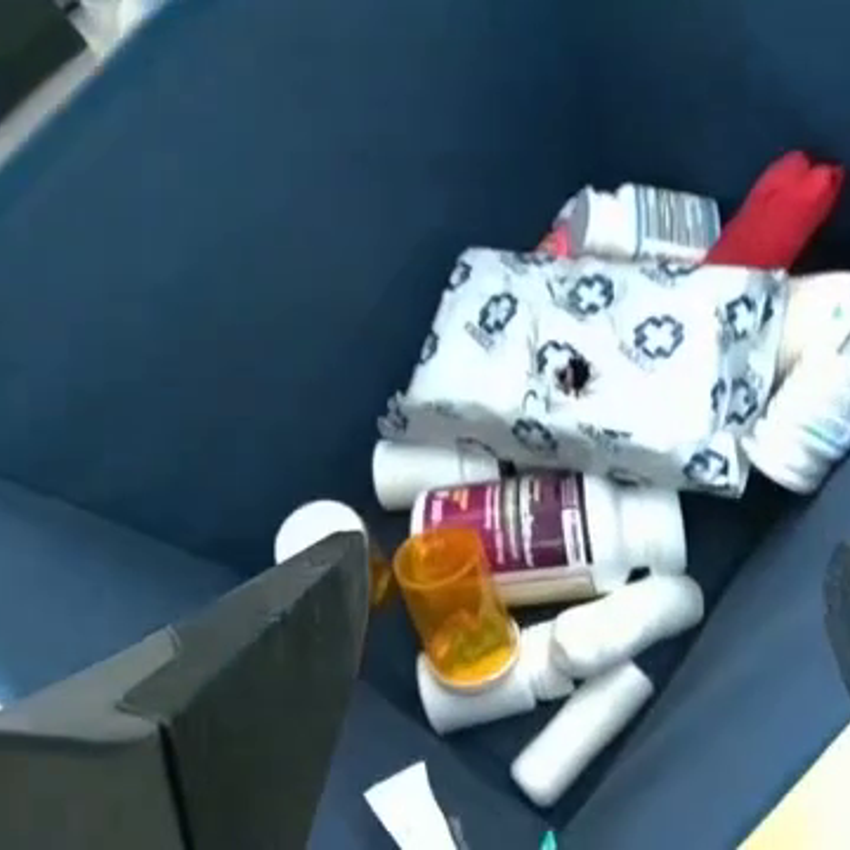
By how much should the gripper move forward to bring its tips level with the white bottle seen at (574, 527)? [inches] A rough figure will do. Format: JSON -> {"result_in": 9}
